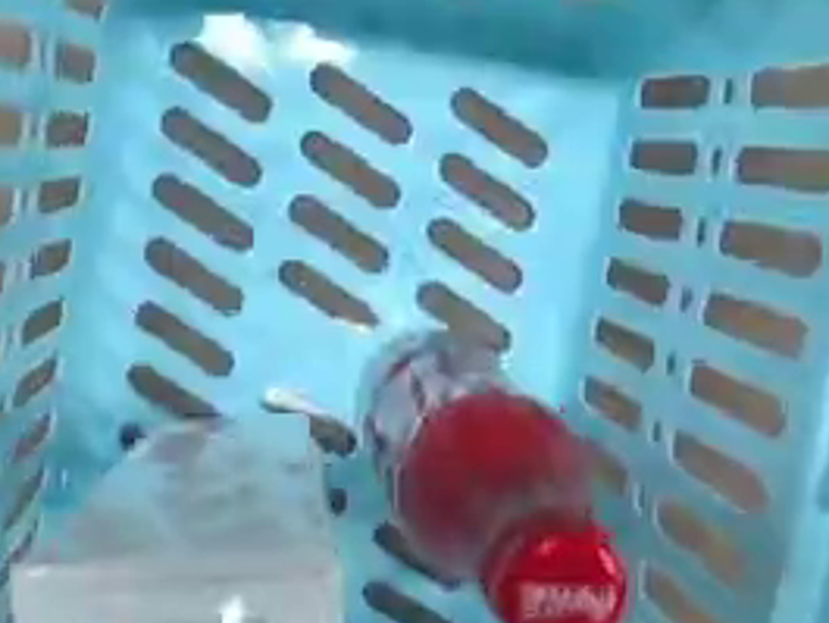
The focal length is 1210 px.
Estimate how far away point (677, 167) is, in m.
0.350
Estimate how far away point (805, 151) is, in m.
0.281
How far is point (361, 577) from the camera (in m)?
0.435
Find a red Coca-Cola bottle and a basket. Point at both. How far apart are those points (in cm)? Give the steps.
Red Coca-Cola bottle: at (483, 471), depth ≈ 28.1 cm
Basket: at (301, 4), depth ≈ 39.0 cm
Difference across the image ≈ 14.8 cm
Depth difference = 39.0 - 28.1 = 10.9 cm
Distance = √(difference across the image² + depth difference²) = √(14.8² + 10.9²) = 18.4 cm
